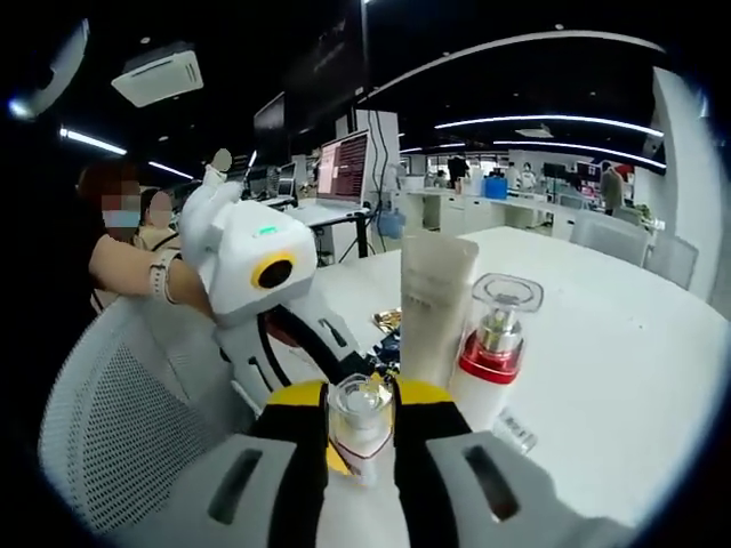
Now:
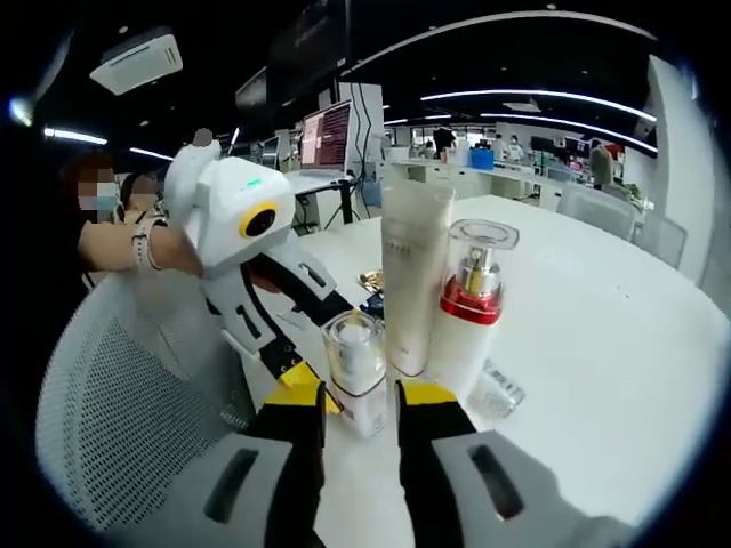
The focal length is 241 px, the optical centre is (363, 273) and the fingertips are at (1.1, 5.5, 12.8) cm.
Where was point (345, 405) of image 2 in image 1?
[352, 464]
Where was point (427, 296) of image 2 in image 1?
[446, 350]
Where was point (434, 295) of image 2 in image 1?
[453, 349]
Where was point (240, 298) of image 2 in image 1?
[253, 350]
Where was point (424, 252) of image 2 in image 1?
[445, 308]
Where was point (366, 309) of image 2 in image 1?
[380, 352]
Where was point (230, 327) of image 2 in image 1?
[240, 377]
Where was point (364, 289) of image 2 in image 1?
[379, 329]
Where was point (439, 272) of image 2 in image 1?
[459, 326]
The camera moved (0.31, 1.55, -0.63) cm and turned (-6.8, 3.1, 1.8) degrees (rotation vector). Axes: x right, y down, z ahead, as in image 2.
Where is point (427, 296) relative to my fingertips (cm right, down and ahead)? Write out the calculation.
In image 1: (446, 350)
Lens distortion: too large to triangulate
Depth by eye ≈ 14.6 cm
Right of the camera = (x − centre x) × depth ÷ focal length = (427 − 363) × 14.6 ÷ 241 = 3.9 cm
Down from the camera = (y − centre y) × depth ÷ focal length = (296 − 273) × 14.6 ÷ 241 = 1.4 cm
Offset = (right, down, depth) − fingertips = (3.9, 1.4, 14.6) − (1.1, 5.5, 12.8) = (2.8, -4.1, 1.8) cm
Between the fingers? no
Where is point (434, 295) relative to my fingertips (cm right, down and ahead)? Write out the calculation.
In image 1: (453, 349)
Lens distortion: too large to triangulate
Depth by eye ≈ 14.4 cm
Right of the camera ≈ 4.4 cm
Down from the camera ≈ 1.3 cm
Offset = (right, down, depth) − fingertips = (4.4, 1.3, 14.4) − (1.1, 5.5, 12.8) = (3.3, -4.2, 1.6) cm
Between the fingers? no
